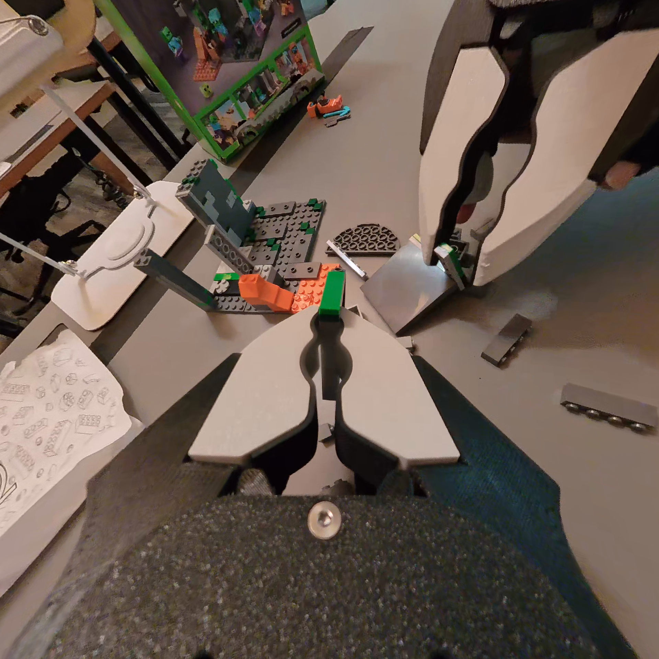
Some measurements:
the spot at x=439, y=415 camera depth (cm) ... 7.4
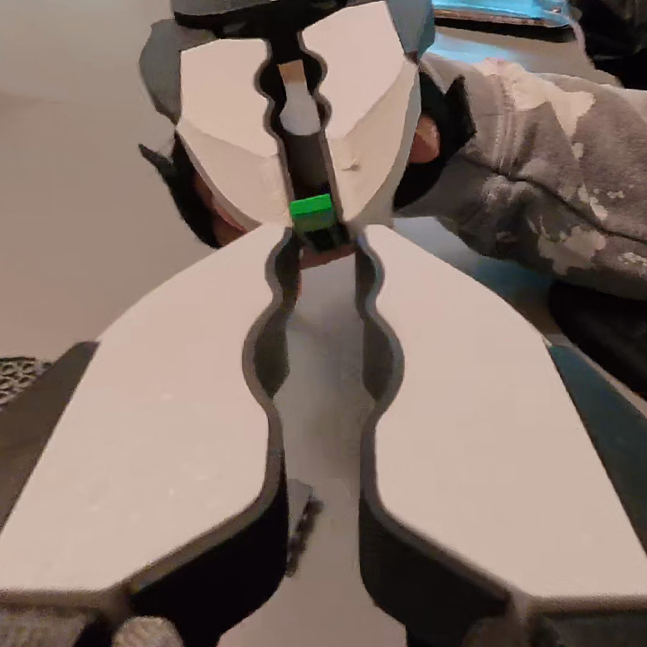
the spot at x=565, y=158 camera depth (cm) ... 31.9
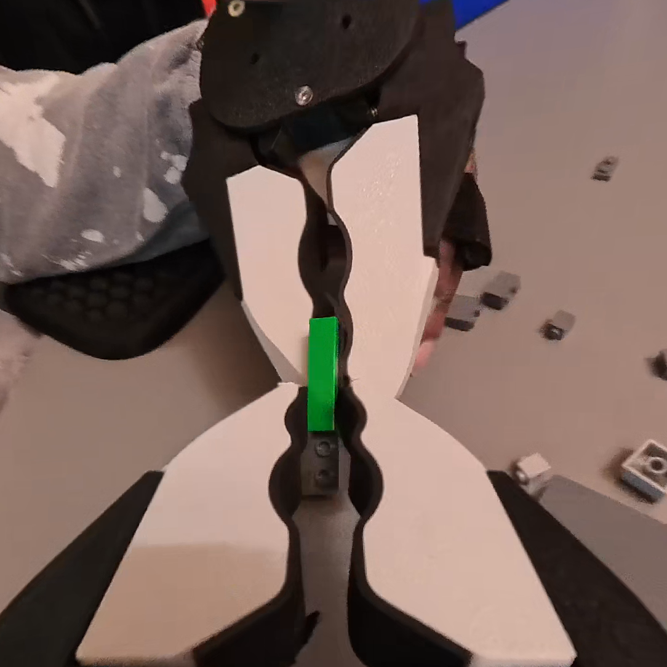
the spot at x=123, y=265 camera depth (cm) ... 32.9
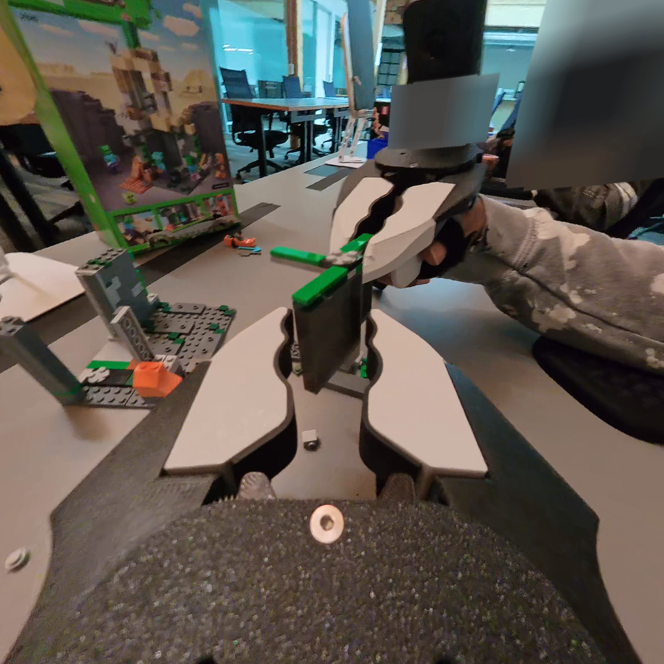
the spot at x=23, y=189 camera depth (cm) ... 103.0
